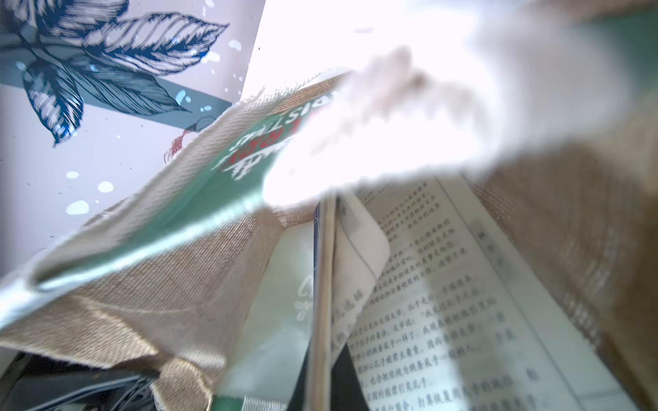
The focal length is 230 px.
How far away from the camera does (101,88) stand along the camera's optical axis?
416 millimetres

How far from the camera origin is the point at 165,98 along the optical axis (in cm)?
48.1

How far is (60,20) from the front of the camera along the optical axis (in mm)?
356

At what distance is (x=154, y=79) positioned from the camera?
45.6 centimetres

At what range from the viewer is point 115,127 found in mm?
451

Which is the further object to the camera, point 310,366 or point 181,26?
point 181,26

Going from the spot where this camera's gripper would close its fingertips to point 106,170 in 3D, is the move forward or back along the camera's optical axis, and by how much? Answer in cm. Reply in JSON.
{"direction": "forward", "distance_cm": 37.8}

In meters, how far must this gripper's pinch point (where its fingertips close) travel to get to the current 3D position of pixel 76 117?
0.58

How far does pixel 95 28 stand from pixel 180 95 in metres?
0.14

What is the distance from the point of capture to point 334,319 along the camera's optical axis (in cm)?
7.9

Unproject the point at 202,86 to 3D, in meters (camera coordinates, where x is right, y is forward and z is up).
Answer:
(-0.276, 0.512, 0.242)

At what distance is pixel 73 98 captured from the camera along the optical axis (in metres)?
0.40

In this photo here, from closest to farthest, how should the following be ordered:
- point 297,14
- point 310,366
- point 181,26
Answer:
1. point 310,366
2. point 297,14
3. point 181,26

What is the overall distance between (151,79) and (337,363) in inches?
23.02

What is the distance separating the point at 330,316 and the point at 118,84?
0.57 m

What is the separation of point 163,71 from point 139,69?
0.04 meters

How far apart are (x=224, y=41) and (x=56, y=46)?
266 mm

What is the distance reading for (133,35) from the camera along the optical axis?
0.41 meters

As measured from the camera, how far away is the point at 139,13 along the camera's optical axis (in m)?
0.40

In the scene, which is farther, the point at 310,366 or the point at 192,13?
the point at 192,13

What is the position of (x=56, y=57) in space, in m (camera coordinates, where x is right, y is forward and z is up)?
(-0.435, 0.369, 0.218)

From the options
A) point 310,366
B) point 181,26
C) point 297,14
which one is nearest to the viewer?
point 310,366

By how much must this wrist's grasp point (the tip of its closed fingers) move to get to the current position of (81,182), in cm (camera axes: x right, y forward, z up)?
(-48.9, 36.2, 8.9)

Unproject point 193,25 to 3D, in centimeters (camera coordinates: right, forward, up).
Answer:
(-26.4, 45.4, 32.7)
